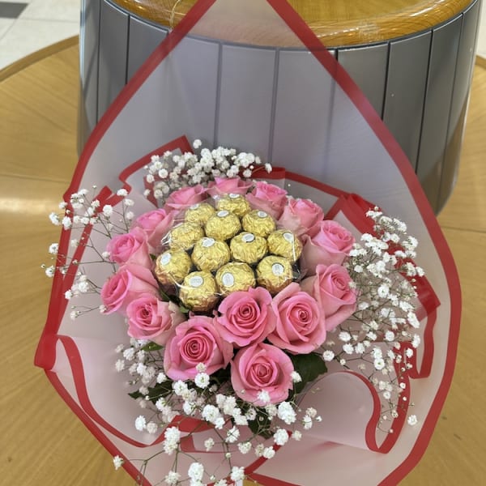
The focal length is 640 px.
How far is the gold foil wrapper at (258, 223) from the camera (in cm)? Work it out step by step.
Endpoints: (242, 217), (275, 228)
True span ≈ 3.9 cm
Apparent span = √((275 − 242)² + (228 − 217)²) = 35 px
Depth = focal length × true span / apparent span = 640 × 3.9 / 35 = 71.3 cm
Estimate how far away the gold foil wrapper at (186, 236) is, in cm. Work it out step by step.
Endpoints: (167, 234), (204, 234)
True span ≈ 4.0 cm
Apparent span = 204 − 167 = 37 px
Depth = focal length × true span / apparent span = 640 × 4.0 / 37 = 69.2 cm
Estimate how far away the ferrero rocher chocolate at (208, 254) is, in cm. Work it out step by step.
Endpoints: (191, 255), (230, 255)
True span ≈ 4.1 cm
Apparent span = 230 − 191 = 39 px
Depth = focal length × true span / apparent span = 640 × 4.1 / 39 = 67.3 cm
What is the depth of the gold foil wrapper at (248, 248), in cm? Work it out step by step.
Endpoints: (229, 247), (267, 247)
True span ≈ 4.0 cm
Apparent span = 267 − 229 = 38 px
Depth = focal length × true span / apparent span = 640 × 4.0 / 38 = 67.4 cm
